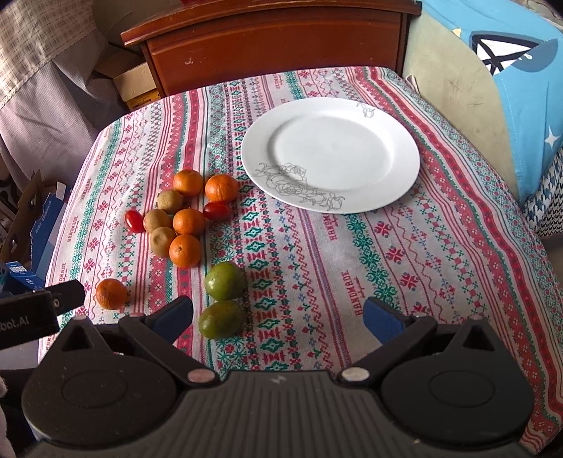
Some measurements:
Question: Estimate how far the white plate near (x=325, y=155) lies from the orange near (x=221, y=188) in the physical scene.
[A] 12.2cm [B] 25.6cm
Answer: [A]

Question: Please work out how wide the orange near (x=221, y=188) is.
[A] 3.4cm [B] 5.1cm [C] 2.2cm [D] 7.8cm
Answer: [A]

